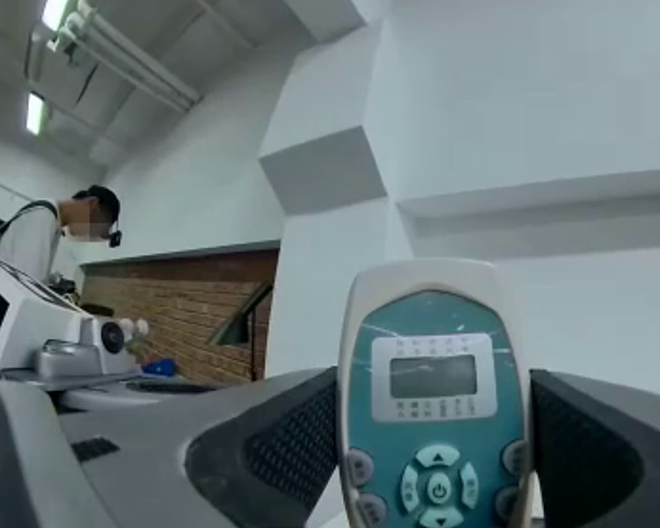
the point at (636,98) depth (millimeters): 379
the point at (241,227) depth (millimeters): 1297
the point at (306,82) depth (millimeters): 922
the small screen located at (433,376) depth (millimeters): 76
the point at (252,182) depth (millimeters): 1340
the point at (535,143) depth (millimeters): 552
